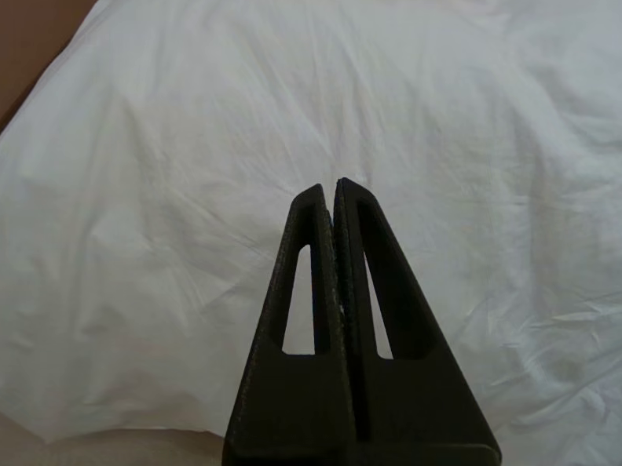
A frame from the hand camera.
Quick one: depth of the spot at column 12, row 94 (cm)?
Roughly 156.0cm from the viewpoint.
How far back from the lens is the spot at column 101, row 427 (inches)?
Somewhere near 24.9in.
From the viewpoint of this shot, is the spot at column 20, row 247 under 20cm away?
No
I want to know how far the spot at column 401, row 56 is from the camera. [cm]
I'd estimate 42.5cm.
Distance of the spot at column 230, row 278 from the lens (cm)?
It's about 45.3cm away.
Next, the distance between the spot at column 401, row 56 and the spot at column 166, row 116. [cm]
That's roughly 20.4cm.
